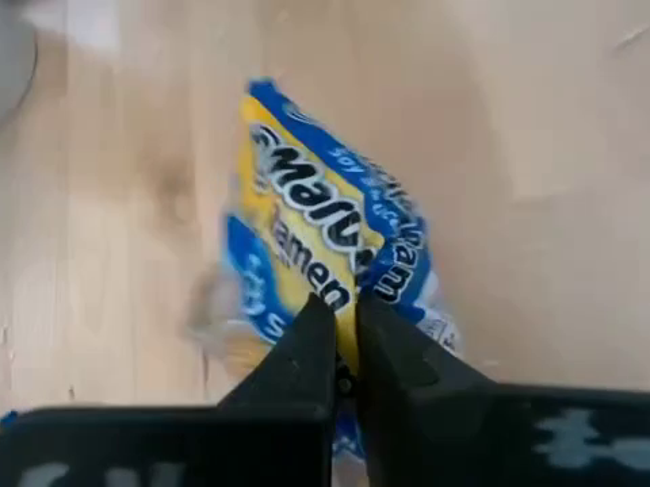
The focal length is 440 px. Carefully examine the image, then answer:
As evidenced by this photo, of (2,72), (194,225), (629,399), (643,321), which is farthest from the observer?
(2,72)

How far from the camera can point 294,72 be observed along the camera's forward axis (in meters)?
0.217

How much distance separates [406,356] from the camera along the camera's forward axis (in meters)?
0.072

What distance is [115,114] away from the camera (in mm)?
256

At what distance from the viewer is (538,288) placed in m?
0.164

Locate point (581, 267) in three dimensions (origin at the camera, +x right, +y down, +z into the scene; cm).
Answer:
(9.0, 0.8, 16.1)

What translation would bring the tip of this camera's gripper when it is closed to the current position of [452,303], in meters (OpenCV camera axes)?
(0.047, 0.004, 0.063)

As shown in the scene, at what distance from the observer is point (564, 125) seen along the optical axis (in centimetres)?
17.2

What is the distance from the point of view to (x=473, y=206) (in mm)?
177

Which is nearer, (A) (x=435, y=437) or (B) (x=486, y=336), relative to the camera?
(A) (x=435, y=437)

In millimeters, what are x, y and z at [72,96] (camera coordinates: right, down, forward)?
(-165, -96, 274)

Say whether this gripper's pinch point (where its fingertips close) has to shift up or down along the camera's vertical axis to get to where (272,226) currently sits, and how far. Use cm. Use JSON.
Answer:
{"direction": "up", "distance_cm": 2.3}

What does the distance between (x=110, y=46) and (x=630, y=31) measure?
273mm

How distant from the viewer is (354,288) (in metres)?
0.100

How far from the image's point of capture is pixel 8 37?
0.870 feet

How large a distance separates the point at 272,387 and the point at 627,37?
18.8 centimetres

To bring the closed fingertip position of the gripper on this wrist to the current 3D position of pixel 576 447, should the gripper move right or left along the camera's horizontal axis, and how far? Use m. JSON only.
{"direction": "right", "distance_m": 0.018}

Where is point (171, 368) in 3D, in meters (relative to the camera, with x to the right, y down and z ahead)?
(-0.076, 0.062, 0.210)

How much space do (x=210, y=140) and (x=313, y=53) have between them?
68 mm

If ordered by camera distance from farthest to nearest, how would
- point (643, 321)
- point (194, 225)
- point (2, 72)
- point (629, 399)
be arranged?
1. point (2, 72)
2. point (194, 225)
3. point (643, 321)
4. point (629, 399)

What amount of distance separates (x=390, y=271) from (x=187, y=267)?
0.141 metres

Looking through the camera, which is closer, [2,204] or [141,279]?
[141,279]

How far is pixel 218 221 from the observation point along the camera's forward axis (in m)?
0.217

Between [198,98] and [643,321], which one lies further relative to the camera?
[198,98]

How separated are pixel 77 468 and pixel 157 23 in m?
0.282

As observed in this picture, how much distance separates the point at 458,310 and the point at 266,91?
108mm

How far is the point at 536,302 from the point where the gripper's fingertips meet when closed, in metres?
0.092
